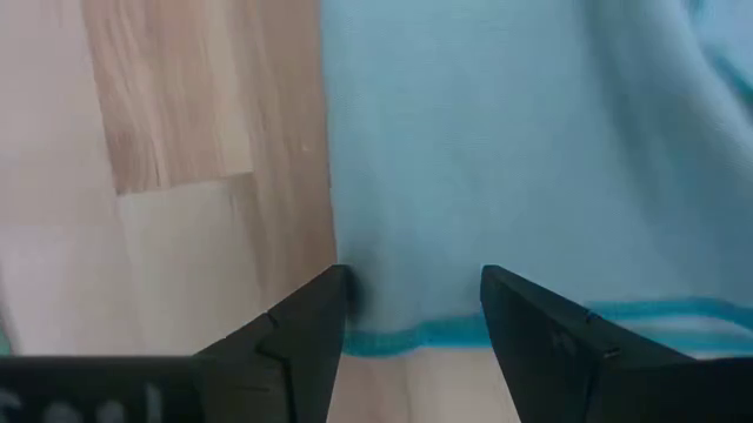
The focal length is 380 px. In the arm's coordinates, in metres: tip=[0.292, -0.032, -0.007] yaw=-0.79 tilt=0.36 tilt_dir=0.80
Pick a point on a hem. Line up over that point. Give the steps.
Hem: pixel (411, 338)
Going straight down, the gripper lands at: (412, 275)
Error right in the image ≈ -0.001 m
Error up in the image ≈ -0.019 m
Image right, in the arm's axes = (cos(yaw), sin(yaw)) = (cos(-0.79), sin(-0.79)) = (0.704, -0.710)
Image up, in the arm's axes = (-sin(yaw), cos(yaw)) = (0.710, 0.704)
Move = error right * image right + error up * image up = -0.001 * (0.704, -0.710) + (-0.019) * (0.710, 0.704) = (-0.014, -0.013) m
New position = tip + move = (0.292, -0.032) + (-0.014, -0.013) = (0.278, -0.045) m
Length of the move = sqrt((-0.014)^2 + (-0.013)^2) = 0.019 m
Lined up to begin with (within 0.02 m)? 0.019 < 0.02, so yes
